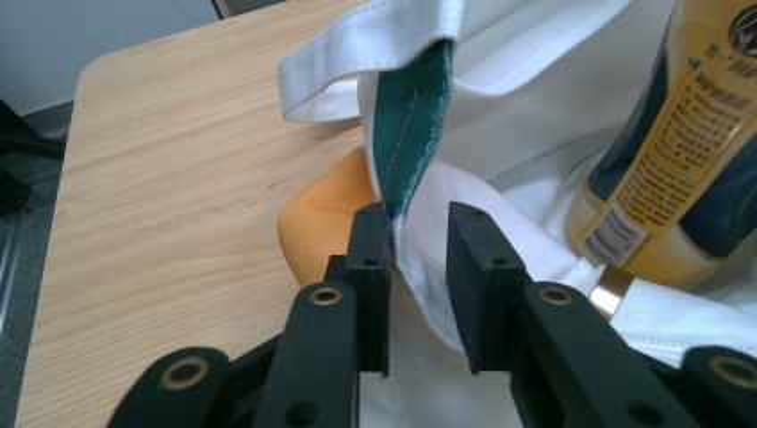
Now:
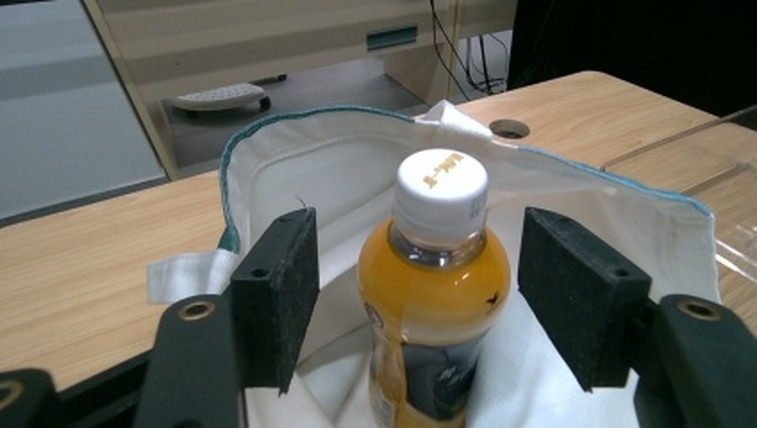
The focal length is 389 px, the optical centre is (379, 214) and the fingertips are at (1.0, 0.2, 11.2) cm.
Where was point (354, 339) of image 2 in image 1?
[543, 166]
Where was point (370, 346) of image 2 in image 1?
[567, 171]
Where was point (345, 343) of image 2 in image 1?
[532, 170]
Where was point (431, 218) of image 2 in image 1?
out of view
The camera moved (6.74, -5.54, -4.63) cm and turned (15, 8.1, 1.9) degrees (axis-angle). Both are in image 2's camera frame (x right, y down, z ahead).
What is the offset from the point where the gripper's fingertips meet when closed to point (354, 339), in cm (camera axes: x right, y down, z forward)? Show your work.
In image 1: (543, 166)
Lens distortion: small
With the camera's turn undone = (543, 166) rotated by (-15, -8.1, -1.9) degrees = (481, 264)
Shift in x = 481 − 354 = 127 px
Pixels from centre = 481 − 379 = 102 px
Depth = (focal length × move right − pixels from centre × move ahead) ÷ shift = (389 × 6.74 − 102 × (-4.63)) ÷ 127 = (2621.86 − (-472.26)) ÷ 127 = 3094.12 ÷ 127 = 24.4 cm
Right of the camera = (x − centre x) × depth ÷ focal length = (354 − 379) × 24.4 ÷ 389 = -1.6 cm
Down from the camera = (y − centre y) × depth ÷ focal length = (339 − 214) × 24.4 ÷ 389 = 7.8 cm
From the fingertips = (right, down, depth) − fingertips = (-1.6, 7.8, 24.4) − (1.0, 0.2, 11.2) = (-2.6, 7.6, 13.2) cm
Between the fingers? no
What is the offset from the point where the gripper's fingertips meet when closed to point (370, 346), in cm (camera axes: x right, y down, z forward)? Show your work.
In image 1: (567, 171)
Lens distortion: small
With the camera's turn undone = (567, 171) rotated by (-15, -8.1, -1.9) degrees = (504, 268)
Shift in x = 504 − 370 = 134 px
Pixels from centre = 504 − 379 = 125 px
Depth = (focal length × move right − pixels from centre × move ahead) ÷ shift = (389 × 6.74 − 125 × (-4.63)) ÷ 134 = (2621.86 − (-578.75)) ÷ 134 = 3200.61 ÷ 134 = 23.9 cm
Right of the camera = (x − centre x) × depth ÷ focal length = (370 − 379) × 23.9 ÷ 389 = -0.6 cm
Down from the camera = (y − centre y) × depth ÷ focal length = (346 − 214) × 23.9 ÷ 389 = 8.1 cm
From the fingertips = (right, down, depth) − fingertips = (-0.6, 8.1, 23.9) − (1.0, 0.2, 11.2) = (-1.6, 7.9, 12.7) cm
Between the fingers? no
